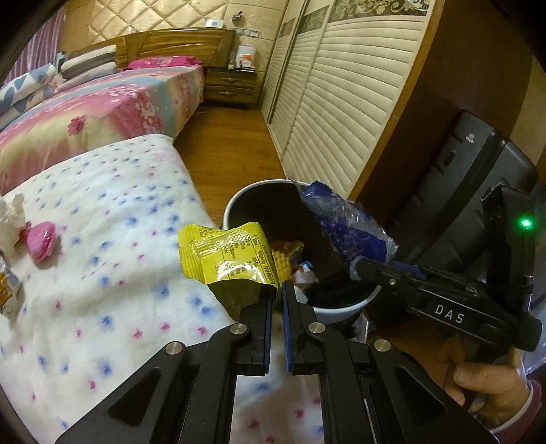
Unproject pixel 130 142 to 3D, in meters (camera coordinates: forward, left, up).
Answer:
(0.240, 0.206, 0.136)

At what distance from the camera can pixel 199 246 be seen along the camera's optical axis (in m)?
0.103

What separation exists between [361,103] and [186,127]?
127.6 cm

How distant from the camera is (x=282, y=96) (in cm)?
135.4

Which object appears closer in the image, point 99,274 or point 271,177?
point 99,274

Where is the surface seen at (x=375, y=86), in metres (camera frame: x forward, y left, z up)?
(0.423, -0.282, 0.402)

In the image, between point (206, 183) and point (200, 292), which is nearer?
point (200, 292)

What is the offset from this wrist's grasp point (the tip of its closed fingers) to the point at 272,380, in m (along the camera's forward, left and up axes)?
(-0.022, -0.001, -0.054)

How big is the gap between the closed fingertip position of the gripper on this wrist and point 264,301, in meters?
0.036

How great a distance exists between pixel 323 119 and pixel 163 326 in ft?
2.840

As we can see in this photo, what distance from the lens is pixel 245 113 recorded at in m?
1.762

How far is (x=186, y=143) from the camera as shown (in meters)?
1.153

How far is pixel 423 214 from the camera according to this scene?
0.499 meters

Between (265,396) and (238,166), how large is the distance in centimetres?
112.1

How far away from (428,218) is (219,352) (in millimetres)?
630

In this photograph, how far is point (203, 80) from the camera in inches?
59.64

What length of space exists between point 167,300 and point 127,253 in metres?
0.051

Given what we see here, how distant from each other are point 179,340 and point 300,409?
86 mm

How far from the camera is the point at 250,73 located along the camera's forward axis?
161.7 centimetres

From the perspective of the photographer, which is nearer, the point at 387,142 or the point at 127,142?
the point at 127,142

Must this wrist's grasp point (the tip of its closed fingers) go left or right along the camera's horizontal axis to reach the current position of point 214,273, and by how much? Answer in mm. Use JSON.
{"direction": "left", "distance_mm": 26}

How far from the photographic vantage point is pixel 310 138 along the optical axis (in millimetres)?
873

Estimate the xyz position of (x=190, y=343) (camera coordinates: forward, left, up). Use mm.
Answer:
(107, 48, -63)

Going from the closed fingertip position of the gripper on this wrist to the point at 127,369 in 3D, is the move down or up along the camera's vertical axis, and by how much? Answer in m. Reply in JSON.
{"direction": "down", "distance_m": 0.042}

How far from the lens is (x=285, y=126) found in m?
1.258

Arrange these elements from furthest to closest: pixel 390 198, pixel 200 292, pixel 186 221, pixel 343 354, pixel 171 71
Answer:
pixel 171 71, pixel 390 198, pixel 186 221, pixel 200 292, pixel 343 354

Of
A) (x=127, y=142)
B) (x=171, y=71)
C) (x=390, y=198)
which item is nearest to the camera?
(x=127, y=142)
